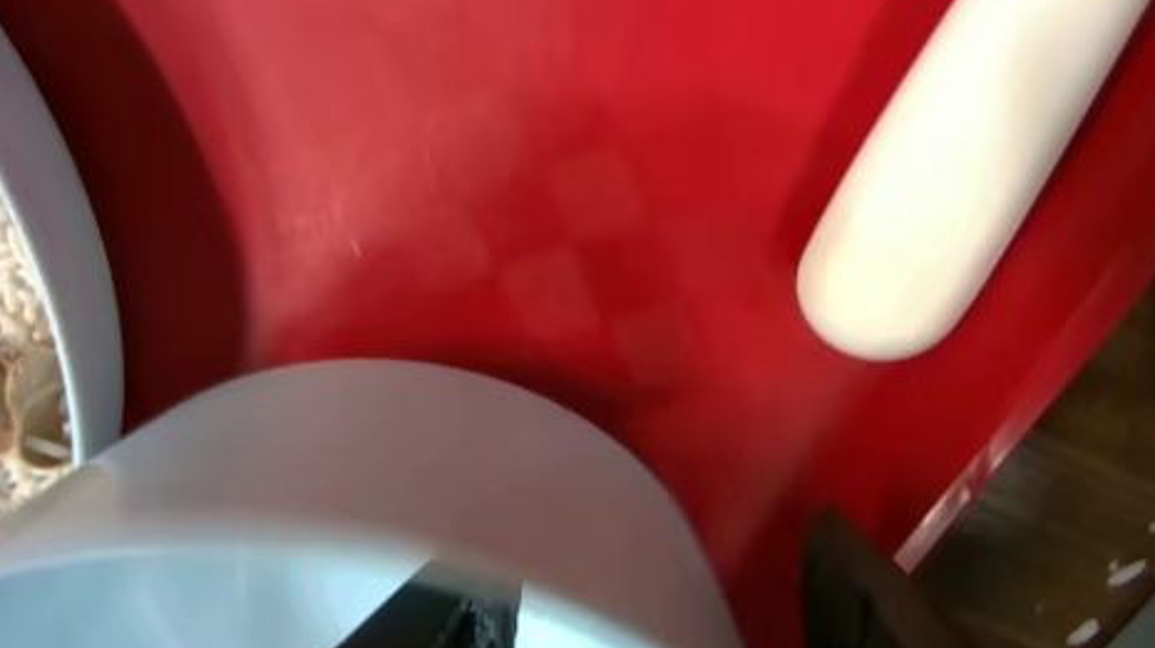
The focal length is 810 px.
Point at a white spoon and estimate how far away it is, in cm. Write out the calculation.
Pixel: (1029, 78)
Edge pixels: (945, 15), (1092, 102)
Size in the image = √((1092 − 945)² + (102 − 15)²) = 171 px
Actual size ≈ 2.0 cm
Depth = focal length × actual size ÷ size in the image = 810 × 2.0 ÷ 171 = 9.5 cm
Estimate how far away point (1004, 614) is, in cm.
12.8
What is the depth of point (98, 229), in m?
0.12
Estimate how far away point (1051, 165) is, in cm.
9.7
